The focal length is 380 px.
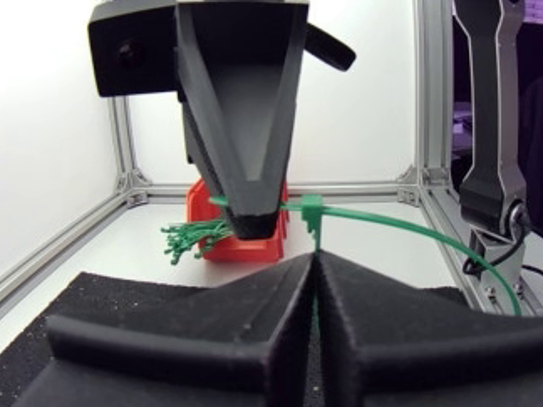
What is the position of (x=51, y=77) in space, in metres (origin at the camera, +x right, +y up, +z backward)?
(-0.450, 0.234, -0.640)

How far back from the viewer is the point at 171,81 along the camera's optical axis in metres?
0.178

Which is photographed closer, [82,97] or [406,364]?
[406,364]

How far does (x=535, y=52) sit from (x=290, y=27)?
1.959 meters

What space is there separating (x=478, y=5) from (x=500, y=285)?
335 mm

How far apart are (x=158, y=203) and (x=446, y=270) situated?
670 mm

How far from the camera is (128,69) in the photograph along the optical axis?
0.168 m

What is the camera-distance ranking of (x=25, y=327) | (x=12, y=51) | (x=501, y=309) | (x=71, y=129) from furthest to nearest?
(x=71, y=129), (x=12, y=51), (x=25, y=327), (x=501, y=309)

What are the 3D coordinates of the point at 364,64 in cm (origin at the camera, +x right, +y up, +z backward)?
(19.6, 29.5, -75.2)

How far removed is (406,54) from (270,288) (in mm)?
789

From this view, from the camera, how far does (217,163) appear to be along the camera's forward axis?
0.105m

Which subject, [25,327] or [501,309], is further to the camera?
[25,327]

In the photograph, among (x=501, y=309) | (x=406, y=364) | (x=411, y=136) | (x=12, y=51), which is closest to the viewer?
(x=406, y=364)

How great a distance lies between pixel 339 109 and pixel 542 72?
144.6 cm

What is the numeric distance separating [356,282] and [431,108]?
2.482ft

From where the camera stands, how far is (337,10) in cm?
71.8

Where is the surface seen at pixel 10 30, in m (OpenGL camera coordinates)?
(-0.474, 0.281, -0.505)

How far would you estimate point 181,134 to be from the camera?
87.9cm

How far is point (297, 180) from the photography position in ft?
2.861

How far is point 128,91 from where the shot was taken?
176 mm

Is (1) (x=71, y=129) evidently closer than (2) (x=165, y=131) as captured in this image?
Yes

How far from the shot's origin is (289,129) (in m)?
0.113

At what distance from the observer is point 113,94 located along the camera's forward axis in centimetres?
17.5
